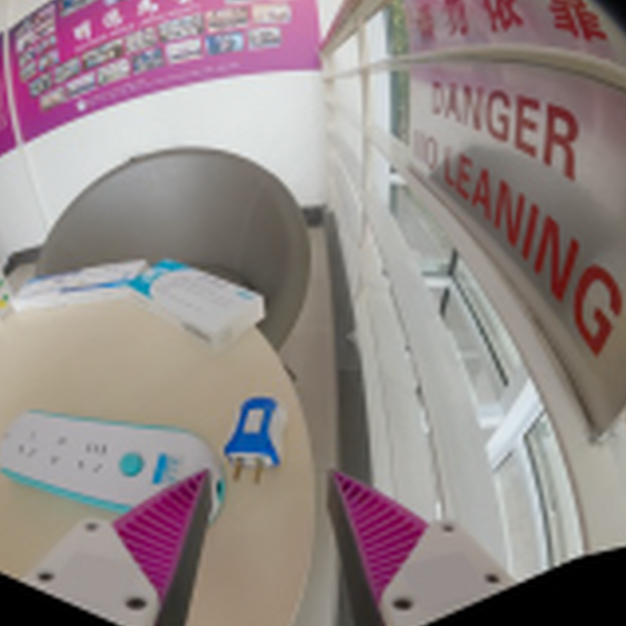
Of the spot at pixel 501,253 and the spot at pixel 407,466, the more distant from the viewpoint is the spot at pixel 407,466.
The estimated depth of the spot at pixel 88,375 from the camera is 27 cm.
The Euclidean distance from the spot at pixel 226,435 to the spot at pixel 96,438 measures 10 cm.
